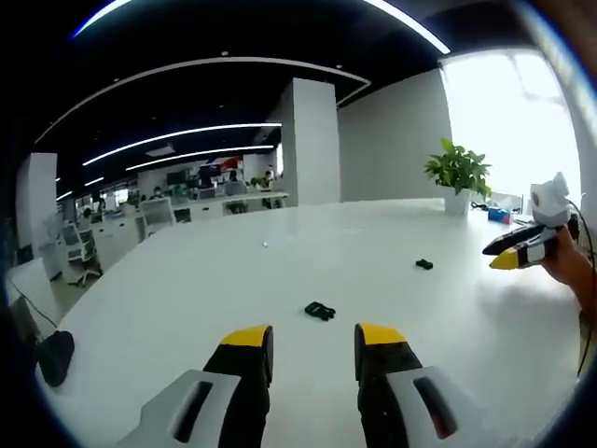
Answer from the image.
Is the potted plant near (457,173) nearer the camera than the white table near (187,289) is?
No
Which lies at a shorter distance from the camera: point (212,119) or point (298,198)? Tell me briefly.
Point (298,198).
Is point (235,122) or point (230,143) the nearer one? Answer in a sentence.
That would be point (235,122).
What's the depth of point (214,203) in this frame, in feet? A rough figure will do. Tell me briefly.
Estimated at 7 feet.
What distance is there between the potted plant near (457,173) and the white table near (187,289), in feet? A rough figure will do. Answer in a sentence.
I'd say 3 feet.
From the camera's point of view, is point (220,207) more than 10 feet away?
No
